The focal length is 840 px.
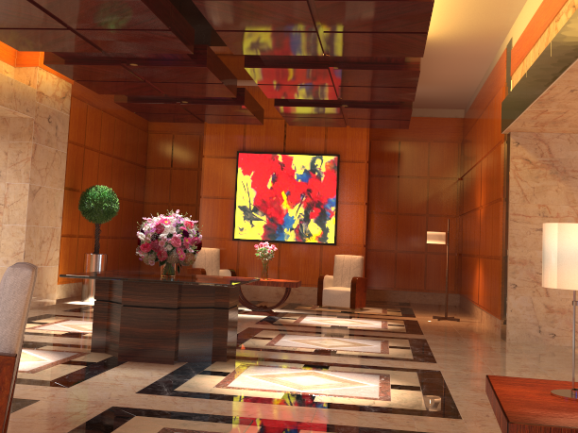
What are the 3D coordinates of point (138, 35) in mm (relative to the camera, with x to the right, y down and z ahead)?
(-1624, -1954, 8862)

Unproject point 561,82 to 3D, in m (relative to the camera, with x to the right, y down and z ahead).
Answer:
(2.53, -1.25, 7.80)

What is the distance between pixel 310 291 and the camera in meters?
16.1

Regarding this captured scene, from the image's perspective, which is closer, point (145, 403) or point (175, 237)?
point (145, 403)

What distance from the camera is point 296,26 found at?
8254 mm

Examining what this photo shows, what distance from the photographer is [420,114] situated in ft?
59.5

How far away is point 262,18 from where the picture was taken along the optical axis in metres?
7.98

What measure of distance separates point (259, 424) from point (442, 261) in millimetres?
13119

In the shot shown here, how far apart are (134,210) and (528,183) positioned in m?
9.51

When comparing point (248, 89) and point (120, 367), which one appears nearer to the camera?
point (120, 367)

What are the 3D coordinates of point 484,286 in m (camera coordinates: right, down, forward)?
(3.02, 1.07, 13.22)

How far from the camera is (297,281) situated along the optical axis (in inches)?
524

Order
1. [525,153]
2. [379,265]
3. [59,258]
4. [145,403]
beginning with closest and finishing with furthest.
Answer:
[145,403] → [525,153] → [59,258] → [379,265]

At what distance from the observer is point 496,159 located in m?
12.1

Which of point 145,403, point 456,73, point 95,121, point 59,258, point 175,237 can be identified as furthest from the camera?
point 95,121

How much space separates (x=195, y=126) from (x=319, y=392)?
42.1 feet

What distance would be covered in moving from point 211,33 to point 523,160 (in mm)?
4796

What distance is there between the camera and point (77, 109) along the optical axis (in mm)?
14381

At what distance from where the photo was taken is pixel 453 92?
16.2 m

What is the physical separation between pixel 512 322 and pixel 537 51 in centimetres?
365

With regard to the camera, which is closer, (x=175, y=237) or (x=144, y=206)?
(x=175, y=237)

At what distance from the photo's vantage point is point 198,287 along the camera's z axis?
25.6 ft

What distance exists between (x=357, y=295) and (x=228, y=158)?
3.74 meters
